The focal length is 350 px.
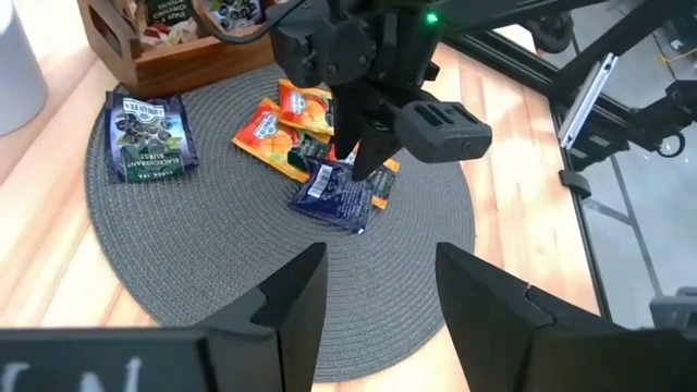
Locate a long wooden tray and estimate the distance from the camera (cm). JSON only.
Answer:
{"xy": [164, 45], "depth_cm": 27.1}

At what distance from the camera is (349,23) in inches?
7.33

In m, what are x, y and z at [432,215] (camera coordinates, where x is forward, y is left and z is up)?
(0.380, -0.088, -0.017)

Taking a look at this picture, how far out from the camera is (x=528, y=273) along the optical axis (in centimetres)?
40.1

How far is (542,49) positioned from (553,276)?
5.650 ft

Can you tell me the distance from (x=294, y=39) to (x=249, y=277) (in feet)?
0.572

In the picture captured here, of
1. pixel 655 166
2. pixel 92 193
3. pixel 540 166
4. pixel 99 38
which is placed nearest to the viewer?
pixel 92 193

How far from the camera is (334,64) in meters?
0.197

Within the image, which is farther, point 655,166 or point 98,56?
point 655,166

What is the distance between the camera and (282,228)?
0.300m

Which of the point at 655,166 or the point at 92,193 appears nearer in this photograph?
the point at 92,193

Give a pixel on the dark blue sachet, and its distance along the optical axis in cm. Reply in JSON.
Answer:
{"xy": [332, 196], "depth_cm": 32.0}

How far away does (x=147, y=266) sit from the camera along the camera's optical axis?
245mm

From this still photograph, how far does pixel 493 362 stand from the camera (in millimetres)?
72

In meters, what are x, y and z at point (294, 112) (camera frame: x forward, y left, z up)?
(0.351, 0.057, 0.086)

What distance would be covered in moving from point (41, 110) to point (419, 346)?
1.159 ft

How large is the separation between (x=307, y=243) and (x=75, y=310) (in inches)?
6.42

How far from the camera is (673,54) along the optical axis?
3698 millimetres

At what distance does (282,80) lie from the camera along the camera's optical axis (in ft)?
1.212
